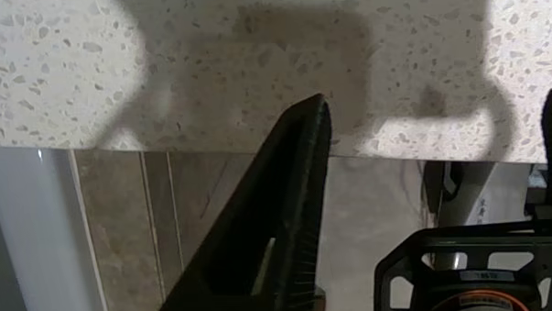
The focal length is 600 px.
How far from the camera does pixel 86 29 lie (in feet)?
0.80

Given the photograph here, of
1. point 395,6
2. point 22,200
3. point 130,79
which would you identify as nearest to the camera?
point 395,6

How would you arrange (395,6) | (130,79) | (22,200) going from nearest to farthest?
1. (395,6)
2. (130,79)
3. (22,200)

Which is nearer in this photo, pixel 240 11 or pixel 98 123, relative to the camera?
pixel 240 11

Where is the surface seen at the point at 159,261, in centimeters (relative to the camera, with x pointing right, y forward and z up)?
(-11.4, 63.4, -10.6)

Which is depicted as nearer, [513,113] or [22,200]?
[513,113]

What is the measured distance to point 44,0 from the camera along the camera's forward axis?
0.24 meters

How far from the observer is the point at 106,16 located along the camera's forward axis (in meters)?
0.24

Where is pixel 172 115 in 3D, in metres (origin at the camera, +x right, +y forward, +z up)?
(-0.041, 0.256, 0.017)

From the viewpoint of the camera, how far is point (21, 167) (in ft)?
1.81

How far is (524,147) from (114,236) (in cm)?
47.0

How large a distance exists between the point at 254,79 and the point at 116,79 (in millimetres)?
55

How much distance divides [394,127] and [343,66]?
0.03 m

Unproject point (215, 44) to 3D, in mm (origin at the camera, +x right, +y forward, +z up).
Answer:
(-22, 239, 43)

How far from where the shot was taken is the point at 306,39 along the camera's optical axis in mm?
232

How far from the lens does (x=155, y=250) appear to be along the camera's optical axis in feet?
2.06

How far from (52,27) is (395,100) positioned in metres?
0.14

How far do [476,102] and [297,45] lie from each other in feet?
0.25

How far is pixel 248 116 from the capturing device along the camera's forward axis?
251mm

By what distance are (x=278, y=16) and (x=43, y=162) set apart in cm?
38.7

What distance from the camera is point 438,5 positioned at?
21.7cm

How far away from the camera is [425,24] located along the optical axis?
8.72 inches

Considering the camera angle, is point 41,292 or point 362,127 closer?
point 362,127
